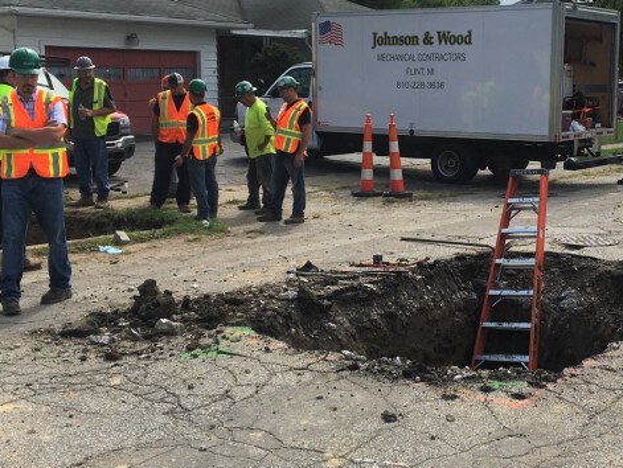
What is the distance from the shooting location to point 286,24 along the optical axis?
32363mm

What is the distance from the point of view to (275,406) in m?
5.38

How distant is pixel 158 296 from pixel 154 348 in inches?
36.6

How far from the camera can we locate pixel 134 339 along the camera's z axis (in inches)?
267

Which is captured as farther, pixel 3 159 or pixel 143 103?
pixel 143 103

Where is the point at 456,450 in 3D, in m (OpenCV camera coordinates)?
(0.71, 1.06, 4.72)

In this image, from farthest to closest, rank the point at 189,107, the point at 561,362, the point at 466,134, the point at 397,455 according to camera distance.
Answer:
the point at 466,134
the point at 189,107
the point at 561,362
the point at 397,455

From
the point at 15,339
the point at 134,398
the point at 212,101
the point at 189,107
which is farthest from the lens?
the point at 212,101

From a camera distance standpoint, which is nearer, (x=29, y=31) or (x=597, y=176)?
(x=597, y=176)

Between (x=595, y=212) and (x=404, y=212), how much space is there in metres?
2.59

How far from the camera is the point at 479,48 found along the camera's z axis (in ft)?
51.9

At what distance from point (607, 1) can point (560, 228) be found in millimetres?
46417

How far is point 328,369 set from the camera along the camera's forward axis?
6.00 m

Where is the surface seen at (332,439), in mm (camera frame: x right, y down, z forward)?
(110, 1034, 4898)

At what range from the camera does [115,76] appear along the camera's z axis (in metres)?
25.6

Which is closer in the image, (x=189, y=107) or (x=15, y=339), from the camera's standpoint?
(x=15, y=339)

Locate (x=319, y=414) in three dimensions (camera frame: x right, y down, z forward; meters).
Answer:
(0.05, 0.97, 5.25)

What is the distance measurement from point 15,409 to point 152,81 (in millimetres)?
22020

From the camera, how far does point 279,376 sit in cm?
588

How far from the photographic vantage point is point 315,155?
19.3 m

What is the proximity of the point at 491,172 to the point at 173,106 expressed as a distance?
6863 millimetres

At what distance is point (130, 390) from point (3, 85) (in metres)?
3.39

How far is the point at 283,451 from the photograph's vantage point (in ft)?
15.6
